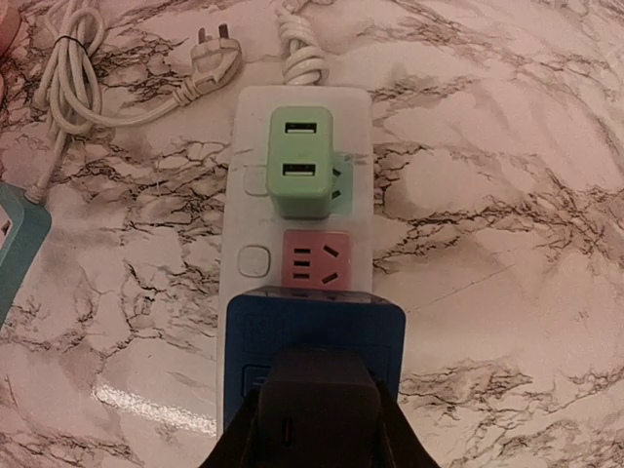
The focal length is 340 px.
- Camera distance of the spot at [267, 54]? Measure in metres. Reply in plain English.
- Around 0.221 metres.
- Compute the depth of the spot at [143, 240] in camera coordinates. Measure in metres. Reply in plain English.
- It's about 0.200 metres away.
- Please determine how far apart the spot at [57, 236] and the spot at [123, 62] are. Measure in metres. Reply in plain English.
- Just about 0.146 metres.
